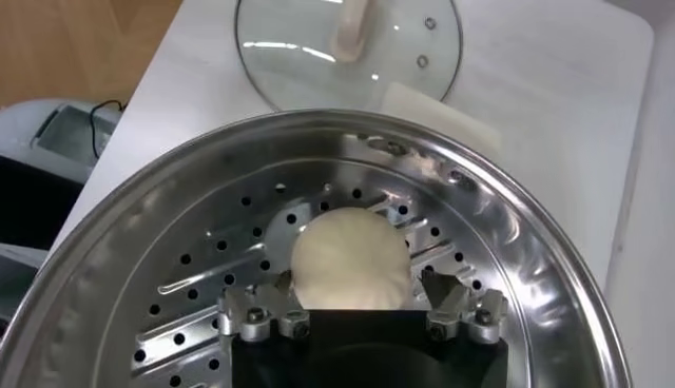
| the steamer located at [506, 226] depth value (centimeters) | 20.3 |
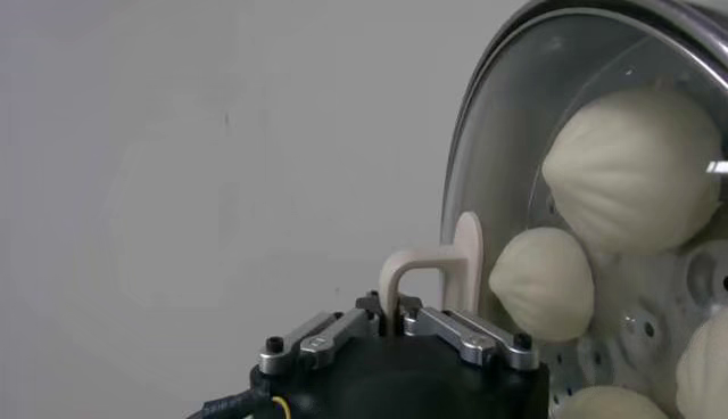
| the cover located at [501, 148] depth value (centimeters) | 27.5 |
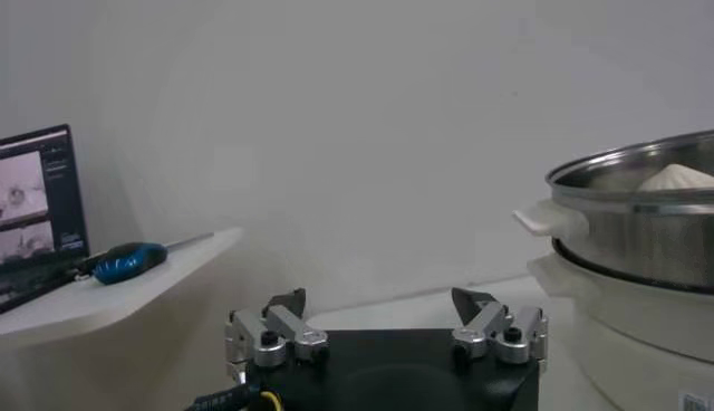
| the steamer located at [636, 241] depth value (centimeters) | 27.5 |
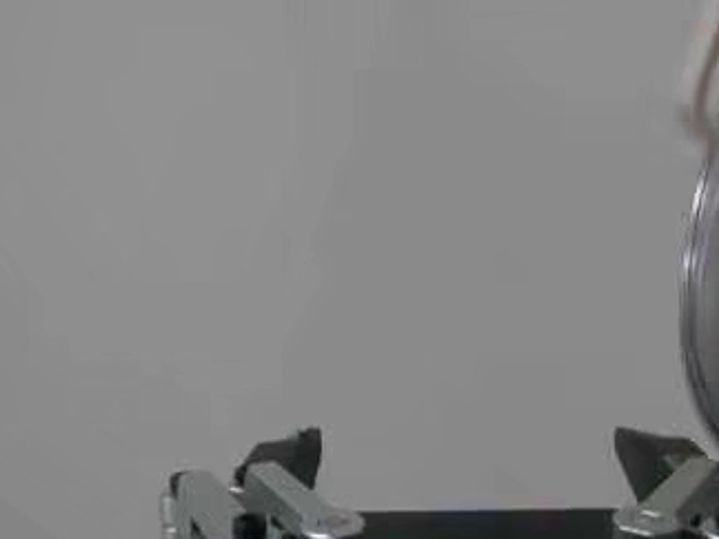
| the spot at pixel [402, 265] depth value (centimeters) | 60.0 |
